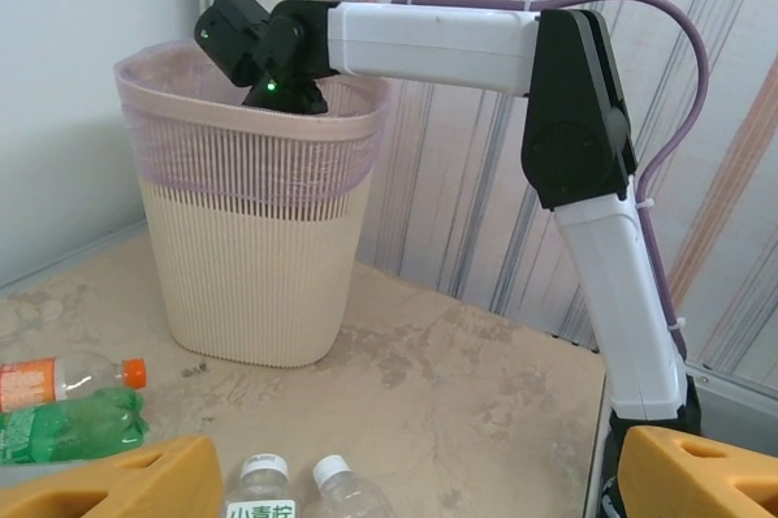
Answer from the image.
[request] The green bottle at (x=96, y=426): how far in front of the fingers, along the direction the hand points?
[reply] 0.251m
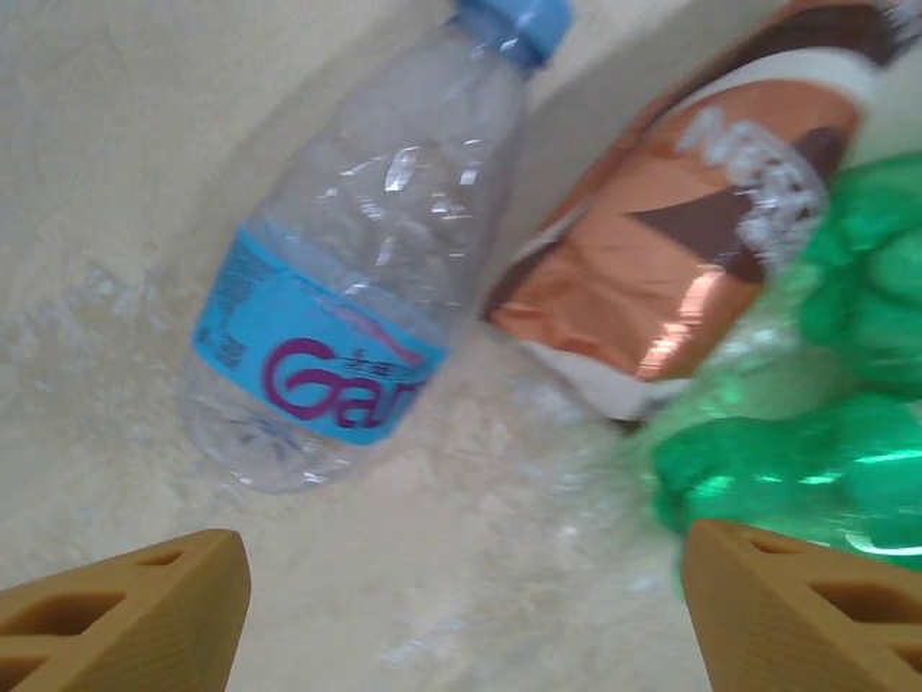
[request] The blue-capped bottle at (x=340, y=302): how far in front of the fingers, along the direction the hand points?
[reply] 0.070m
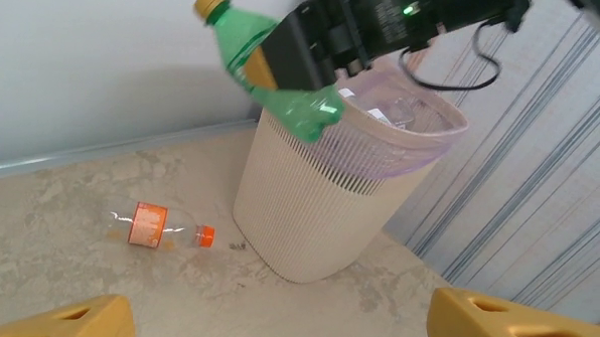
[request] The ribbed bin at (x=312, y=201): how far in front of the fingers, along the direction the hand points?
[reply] 0.371m
